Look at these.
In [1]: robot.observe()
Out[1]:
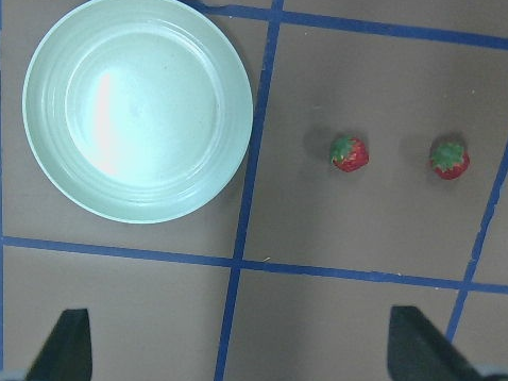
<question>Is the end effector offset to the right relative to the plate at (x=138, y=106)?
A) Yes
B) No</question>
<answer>A)</answer>
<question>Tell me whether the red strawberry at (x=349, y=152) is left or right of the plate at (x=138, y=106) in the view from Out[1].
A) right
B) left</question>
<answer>A)</answer>
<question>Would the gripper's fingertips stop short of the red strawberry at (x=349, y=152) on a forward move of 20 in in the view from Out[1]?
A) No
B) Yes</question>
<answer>A)</answer>
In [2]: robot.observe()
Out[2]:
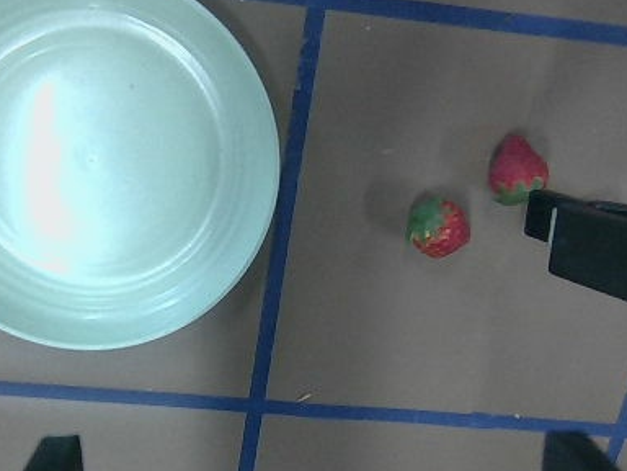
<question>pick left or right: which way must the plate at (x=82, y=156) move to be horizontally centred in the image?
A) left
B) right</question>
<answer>B)</answer>
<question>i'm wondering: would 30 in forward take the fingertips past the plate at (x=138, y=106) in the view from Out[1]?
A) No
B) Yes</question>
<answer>B)</answer>
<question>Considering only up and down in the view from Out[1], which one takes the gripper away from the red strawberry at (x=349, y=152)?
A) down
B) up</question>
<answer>A)</answer>
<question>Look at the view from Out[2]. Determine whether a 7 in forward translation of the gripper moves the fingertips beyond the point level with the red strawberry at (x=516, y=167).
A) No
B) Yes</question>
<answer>A)</answer>
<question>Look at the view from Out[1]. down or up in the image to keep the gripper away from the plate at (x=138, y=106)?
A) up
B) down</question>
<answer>B)</answer>
